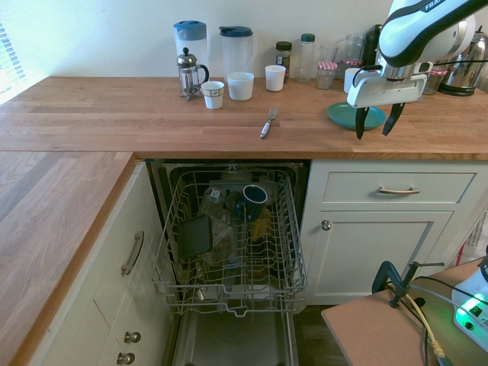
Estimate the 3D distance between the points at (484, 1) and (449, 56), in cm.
16.2
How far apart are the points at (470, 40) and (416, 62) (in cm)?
11.0
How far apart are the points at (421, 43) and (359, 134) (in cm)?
30.0
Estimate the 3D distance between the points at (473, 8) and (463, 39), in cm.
13.2
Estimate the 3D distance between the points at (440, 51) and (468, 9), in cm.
11.5
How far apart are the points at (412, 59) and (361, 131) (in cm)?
25.8
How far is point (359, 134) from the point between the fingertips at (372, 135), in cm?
5.1
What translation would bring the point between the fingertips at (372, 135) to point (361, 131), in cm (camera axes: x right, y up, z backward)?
-4.2, 0.5, 3.3
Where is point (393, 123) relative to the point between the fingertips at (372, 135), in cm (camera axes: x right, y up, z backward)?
4.7, 2.8, 1.9
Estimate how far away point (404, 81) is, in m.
0.725
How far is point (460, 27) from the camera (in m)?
0.549
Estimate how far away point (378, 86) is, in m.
0.717
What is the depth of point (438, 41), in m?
0.544
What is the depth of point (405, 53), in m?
0.546
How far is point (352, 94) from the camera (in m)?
0.721
